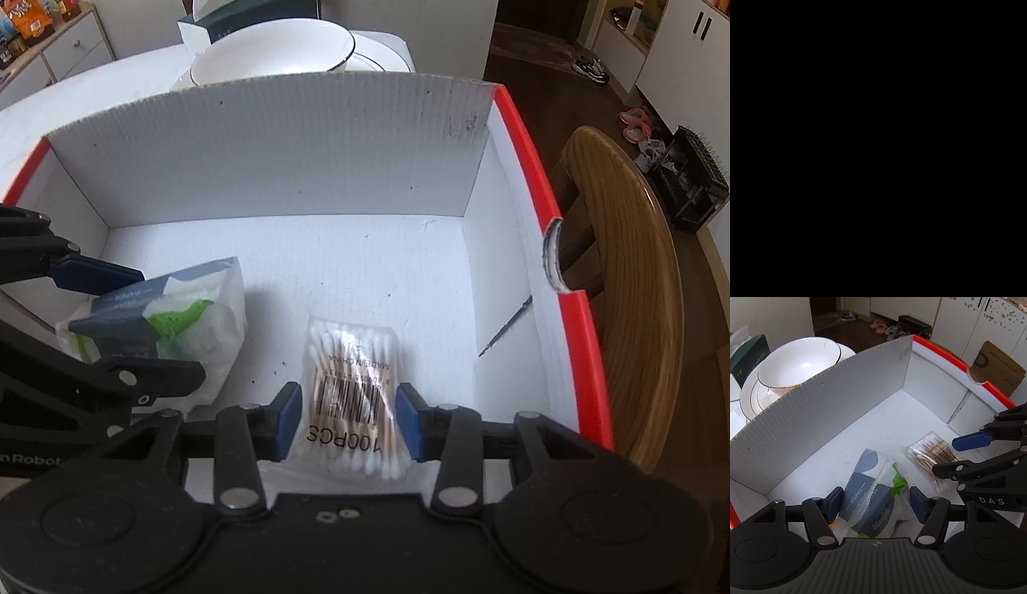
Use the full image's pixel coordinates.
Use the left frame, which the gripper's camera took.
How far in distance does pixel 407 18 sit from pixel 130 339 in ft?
3.78

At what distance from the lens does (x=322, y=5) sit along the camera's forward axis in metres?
0.84

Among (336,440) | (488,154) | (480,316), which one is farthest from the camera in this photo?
(480,316)

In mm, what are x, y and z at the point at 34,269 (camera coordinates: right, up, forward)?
(-147, 13, 116)

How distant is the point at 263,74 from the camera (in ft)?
0.78

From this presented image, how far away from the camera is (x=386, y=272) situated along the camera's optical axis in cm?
22.8

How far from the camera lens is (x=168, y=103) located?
0.522 ft

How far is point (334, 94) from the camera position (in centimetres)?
16.5

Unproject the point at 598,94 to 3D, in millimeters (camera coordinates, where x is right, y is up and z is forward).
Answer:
(1446, 1244, 1697)

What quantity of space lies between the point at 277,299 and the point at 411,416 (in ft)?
0.44

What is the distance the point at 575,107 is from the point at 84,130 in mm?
2156

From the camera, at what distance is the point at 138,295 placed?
0.15 metres

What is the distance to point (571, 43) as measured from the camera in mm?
1984

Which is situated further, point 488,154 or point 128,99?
point 128,99

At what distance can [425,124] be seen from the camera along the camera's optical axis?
180 mm

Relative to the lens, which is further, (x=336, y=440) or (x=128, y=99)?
(x=128, y=99)

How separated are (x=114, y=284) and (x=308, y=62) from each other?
0.20m
